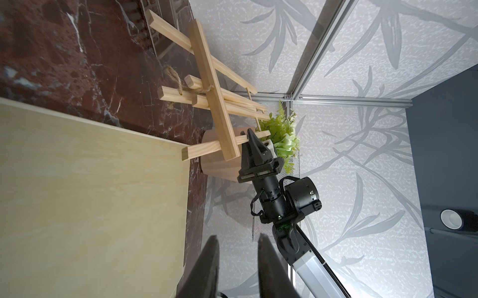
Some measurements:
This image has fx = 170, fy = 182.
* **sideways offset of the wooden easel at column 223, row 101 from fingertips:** 23 mm left
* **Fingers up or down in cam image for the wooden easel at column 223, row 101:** up
